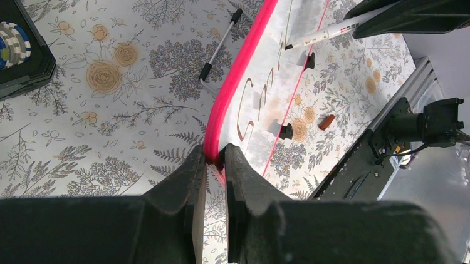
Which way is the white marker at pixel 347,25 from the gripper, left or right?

I'd say right.

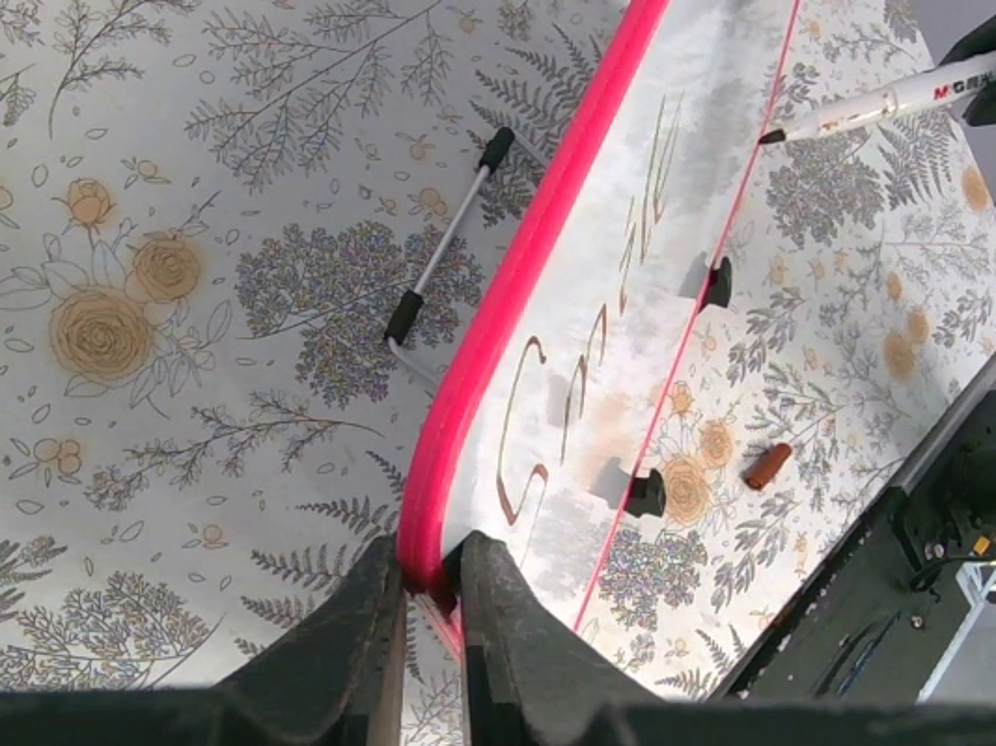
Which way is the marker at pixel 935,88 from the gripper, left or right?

I'd say right.

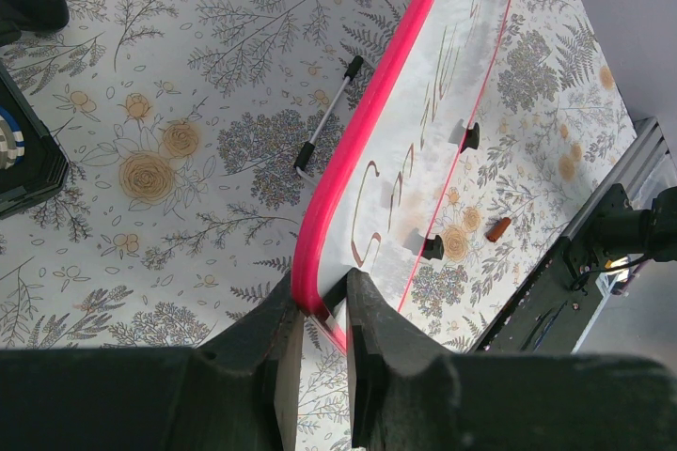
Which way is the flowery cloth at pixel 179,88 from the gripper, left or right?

I'd say left.

